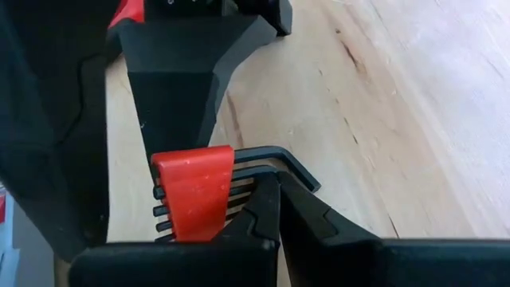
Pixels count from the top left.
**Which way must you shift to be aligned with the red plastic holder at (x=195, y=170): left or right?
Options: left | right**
left

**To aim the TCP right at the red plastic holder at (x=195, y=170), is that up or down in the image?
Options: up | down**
up

